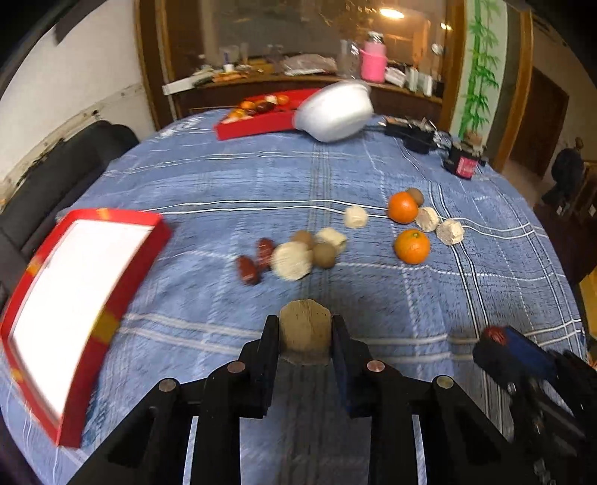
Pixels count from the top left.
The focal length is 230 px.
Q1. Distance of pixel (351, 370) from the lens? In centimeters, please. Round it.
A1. 8

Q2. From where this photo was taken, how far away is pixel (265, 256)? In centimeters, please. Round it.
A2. 19

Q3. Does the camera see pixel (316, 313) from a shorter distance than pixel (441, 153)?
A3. yes

